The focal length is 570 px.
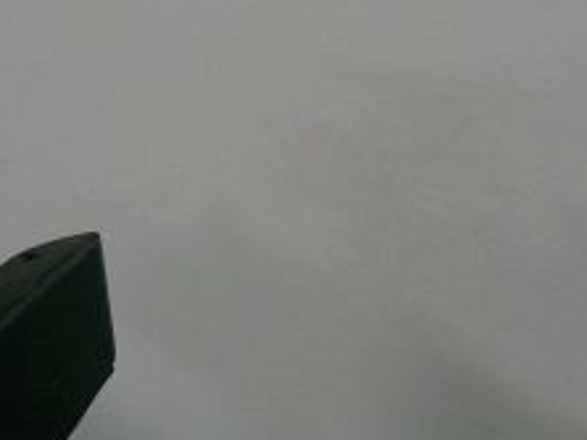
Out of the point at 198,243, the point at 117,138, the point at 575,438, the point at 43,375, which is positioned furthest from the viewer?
the point at 117,138

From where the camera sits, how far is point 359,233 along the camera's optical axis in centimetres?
16.4

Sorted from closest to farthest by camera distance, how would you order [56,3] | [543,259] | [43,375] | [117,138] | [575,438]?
1. [43,375]
2. [575,438]
3. [543,259]
4. [117,138]
5. [56,3]

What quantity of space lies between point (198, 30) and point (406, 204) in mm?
104

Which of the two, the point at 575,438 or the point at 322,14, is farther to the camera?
the point at 322,14

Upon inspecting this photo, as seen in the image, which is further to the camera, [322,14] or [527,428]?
[322,14]

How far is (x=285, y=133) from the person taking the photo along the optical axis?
0.184 m

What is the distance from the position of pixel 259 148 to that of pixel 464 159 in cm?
6.4

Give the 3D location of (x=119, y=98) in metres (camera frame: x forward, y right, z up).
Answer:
(0.202, -0.059, 0.042)

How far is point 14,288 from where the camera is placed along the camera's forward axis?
0.074 metres

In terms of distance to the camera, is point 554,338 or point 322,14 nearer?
point 554,338

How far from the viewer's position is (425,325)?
0.148m

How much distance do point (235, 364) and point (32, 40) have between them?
0.495ft

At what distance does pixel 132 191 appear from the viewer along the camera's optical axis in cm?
18.3

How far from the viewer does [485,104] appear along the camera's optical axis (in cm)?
17.7

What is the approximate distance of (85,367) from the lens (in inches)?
3.35

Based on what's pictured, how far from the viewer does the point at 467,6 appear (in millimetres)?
197

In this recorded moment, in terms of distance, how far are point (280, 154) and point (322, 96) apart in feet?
0.084

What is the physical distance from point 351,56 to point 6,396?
0.517 feet

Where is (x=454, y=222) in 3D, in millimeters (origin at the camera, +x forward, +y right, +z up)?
(160, 46, -1)

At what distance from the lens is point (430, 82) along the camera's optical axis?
184 millimetres

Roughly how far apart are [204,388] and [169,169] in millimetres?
70

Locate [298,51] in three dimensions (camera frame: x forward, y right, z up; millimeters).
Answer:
(199, 2, 58)
